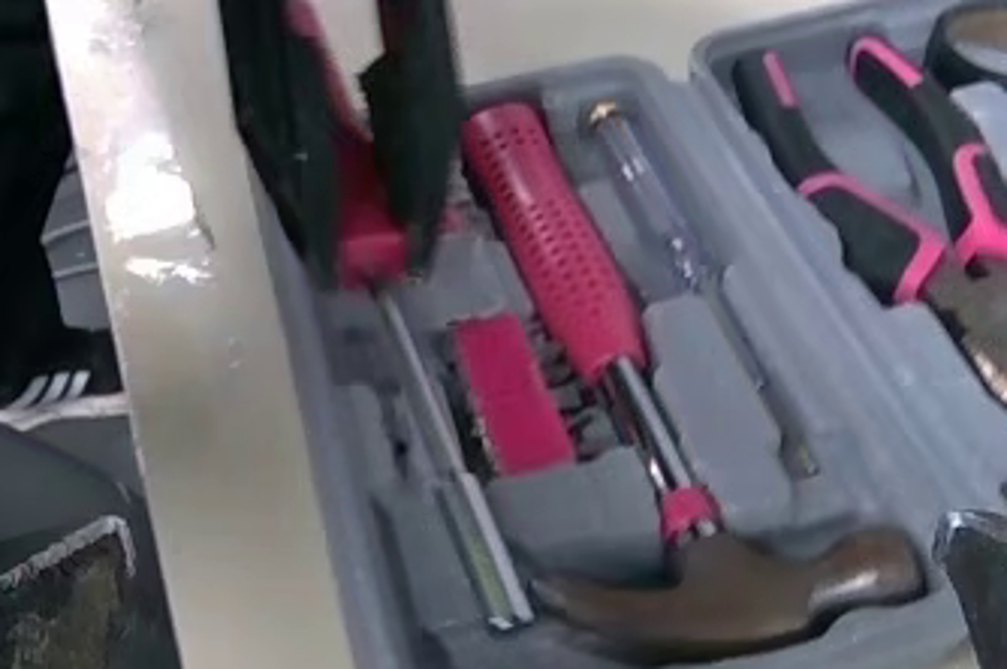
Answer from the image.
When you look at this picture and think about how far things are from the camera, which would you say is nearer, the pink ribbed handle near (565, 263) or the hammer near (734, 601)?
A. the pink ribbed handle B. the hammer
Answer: B.
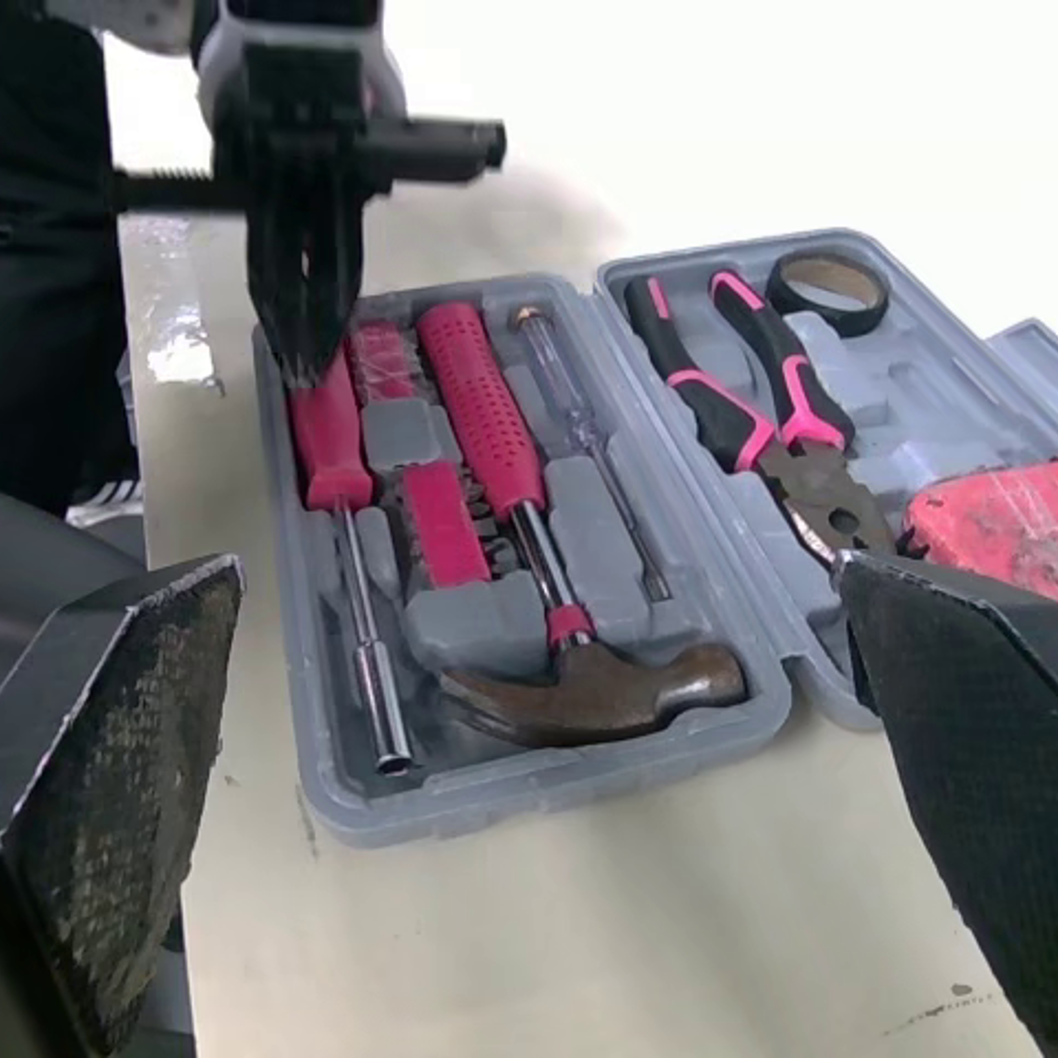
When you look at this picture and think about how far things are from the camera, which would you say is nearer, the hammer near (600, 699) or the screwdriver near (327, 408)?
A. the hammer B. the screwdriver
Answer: A.
